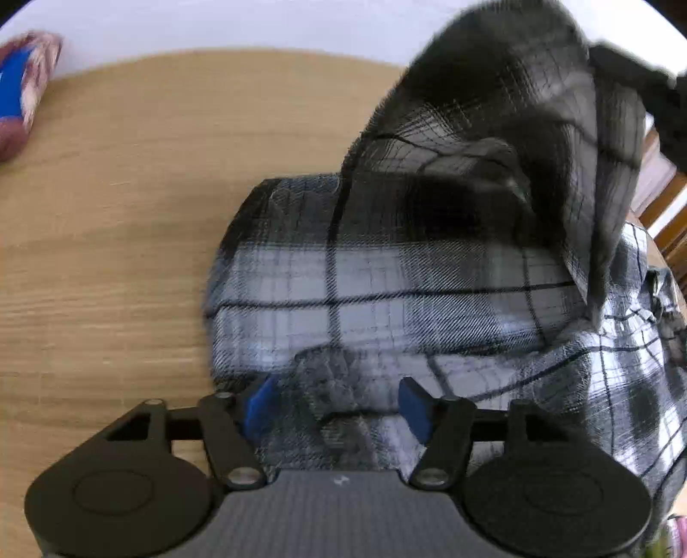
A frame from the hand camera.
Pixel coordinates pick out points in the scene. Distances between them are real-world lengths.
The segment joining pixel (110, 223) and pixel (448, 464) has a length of 257 millimetres.
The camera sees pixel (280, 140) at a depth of 270 millimetres.
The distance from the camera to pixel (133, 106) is 261 millimetres.
